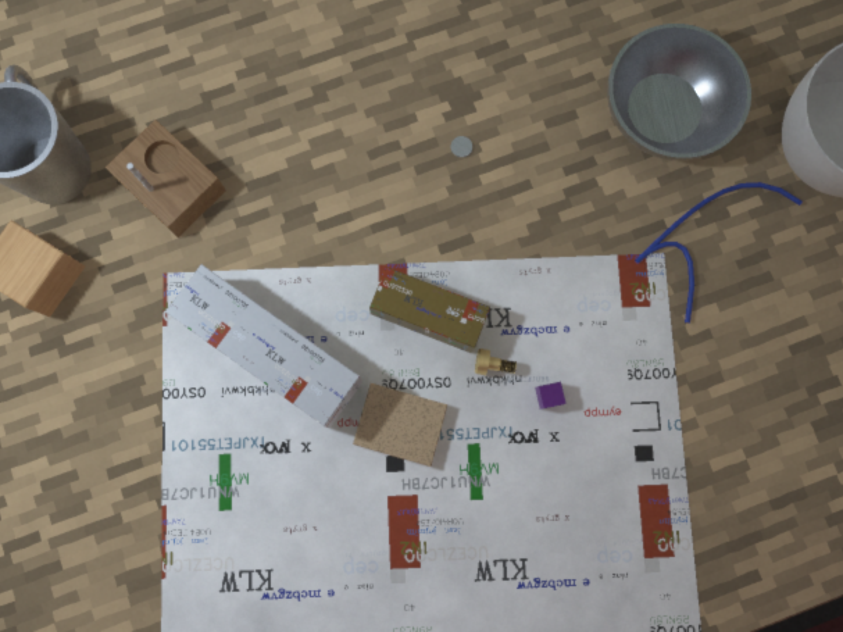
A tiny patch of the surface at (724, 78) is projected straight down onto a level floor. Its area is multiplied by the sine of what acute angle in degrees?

30 degrees.

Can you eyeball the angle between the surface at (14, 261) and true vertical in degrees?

90 degrees.

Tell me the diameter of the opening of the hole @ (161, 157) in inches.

1.2 inches.

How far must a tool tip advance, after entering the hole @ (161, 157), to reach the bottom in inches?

0.4 inches.

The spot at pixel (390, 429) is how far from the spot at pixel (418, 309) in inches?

4.2 inches.

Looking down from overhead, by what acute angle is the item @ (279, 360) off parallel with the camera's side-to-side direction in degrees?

35 degrees.

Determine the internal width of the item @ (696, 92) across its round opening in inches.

4.7 inches.

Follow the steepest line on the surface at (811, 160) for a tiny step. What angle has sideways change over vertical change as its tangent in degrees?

4 degrees.

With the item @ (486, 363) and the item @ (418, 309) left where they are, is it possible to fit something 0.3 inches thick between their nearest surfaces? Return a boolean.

False

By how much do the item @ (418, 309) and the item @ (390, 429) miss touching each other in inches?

2.0 inches.

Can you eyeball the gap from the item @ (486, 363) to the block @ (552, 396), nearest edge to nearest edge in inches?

0.9 inches.

